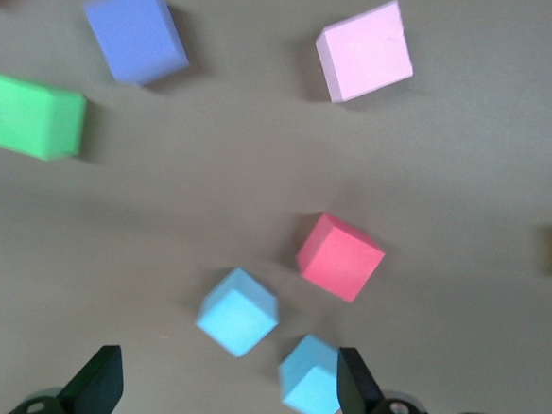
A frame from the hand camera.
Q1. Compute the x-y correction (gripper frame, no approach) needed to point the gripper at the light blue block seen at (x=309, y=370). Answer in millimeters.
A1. Right: 72 millimeters / down: 113 millimeters.

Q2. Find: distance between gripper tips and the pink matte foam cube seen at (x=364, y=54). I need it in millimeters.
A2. Roughly 273 millimeters.

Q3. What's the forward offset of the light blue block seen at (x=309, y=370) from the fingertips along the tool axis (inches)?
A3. Roughly 8.9 inches.

